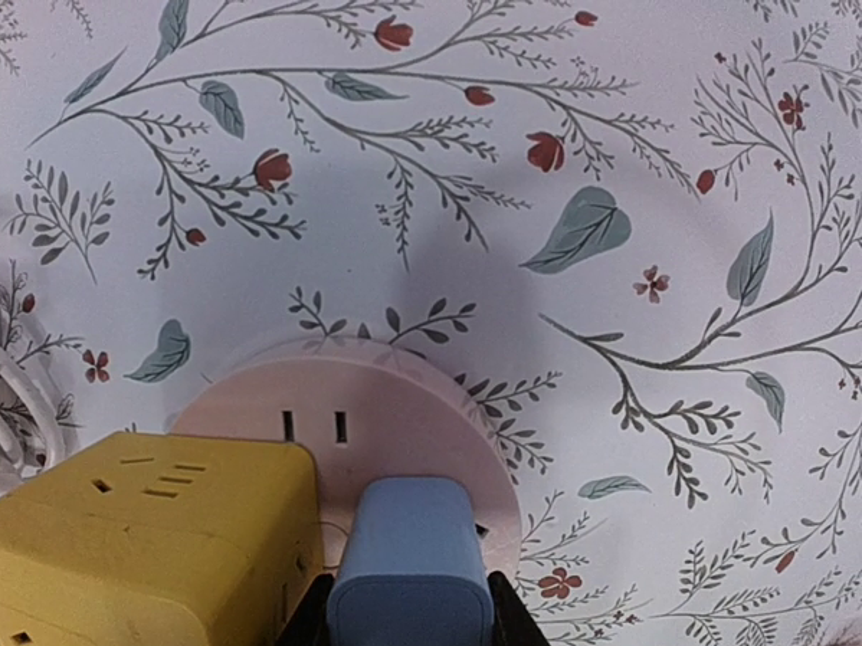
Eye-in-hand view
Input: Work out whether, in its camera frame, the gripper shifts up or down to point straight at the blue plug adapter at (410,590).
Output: Up
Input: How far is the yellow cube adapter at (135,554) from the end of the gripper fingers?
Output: 5.6 cm
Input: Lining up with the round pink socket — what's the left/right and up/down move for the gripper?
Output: 0.8 cm left, then 2.7 cm up
